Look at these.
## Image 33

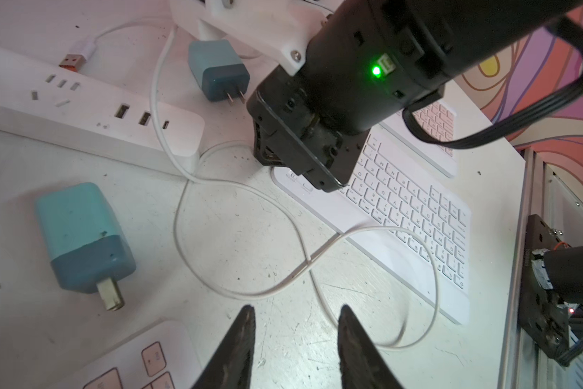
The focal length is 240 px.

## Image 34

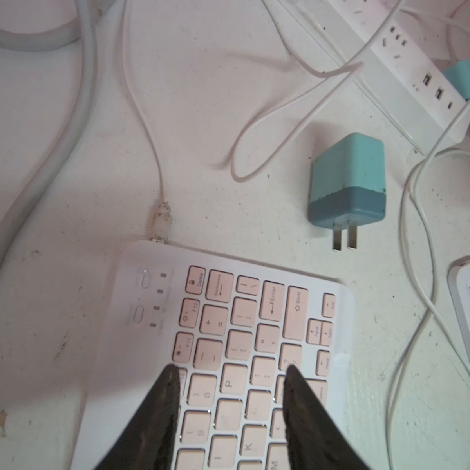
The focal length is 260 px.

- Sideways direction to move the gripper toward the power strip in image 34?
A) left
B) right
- B
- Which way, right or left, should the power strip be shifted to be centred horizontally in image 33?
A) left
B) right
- B
